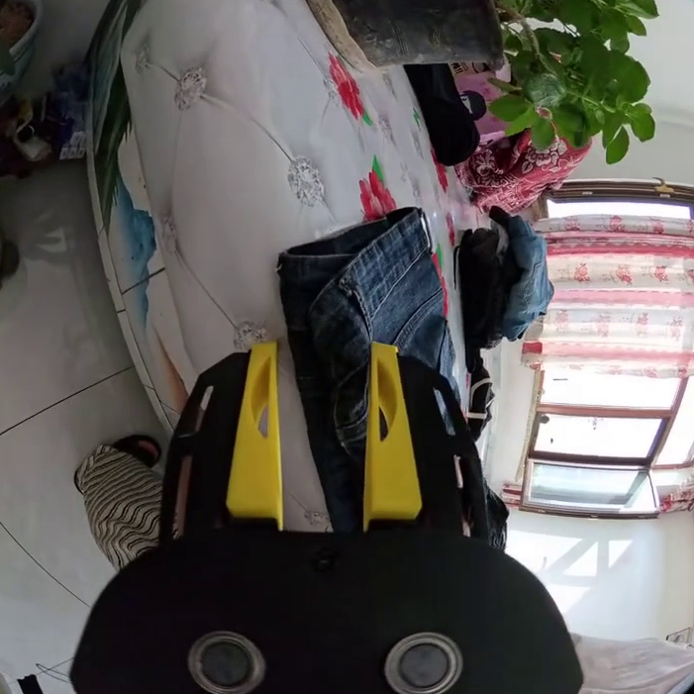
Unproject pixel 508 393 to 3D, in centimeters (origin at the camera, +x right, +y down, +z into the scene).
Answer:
(146.8, 42.1, 228.1)

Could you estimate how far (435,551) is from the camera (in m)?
0.048

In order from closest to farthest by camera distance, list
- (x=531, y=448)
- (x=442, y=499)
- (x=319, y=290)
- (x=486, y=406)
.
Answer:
(x=442, y=499) → (x=319, y=290) → (x=486, y=406) → (x=531, y=448)

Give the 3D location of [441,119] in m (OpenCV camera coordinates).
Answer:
(0.214, -0.497, 0.471)

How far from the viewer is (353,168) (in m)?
0.232

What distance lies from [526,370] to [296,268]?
2533 mm

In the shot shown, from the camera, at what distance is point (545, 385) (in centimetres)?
217.8

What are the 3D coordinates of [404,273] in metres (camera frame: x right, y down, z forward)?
(0.056, -0.071, 0.264)

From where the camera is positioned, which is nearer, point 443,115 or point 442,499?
point 442,499

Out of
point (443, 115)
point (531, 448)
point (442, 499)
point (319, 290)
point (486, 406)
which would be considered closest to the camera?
point (442, 499)

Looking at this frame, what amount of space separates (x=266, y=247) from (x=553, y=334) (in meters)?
2.453

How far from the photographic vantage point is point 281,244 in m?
0.168

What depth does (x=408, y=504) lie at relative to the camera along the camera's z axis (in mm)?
63

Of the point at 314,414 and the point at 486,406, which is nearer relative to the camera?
the point at 314,414

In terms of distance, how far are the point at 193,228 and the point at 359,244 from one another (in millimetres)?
125

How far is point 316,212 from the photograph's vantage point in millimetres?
185

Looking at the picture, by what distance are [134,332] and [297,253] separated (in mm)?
453

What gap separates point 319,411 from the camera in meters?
0.188

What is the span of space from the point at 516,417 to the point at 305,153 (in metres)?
2.818

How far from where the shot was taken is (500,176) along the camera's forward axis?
0.828m

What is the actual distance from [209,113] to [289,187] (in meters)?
0.082

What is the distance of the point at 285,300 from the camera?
169mm
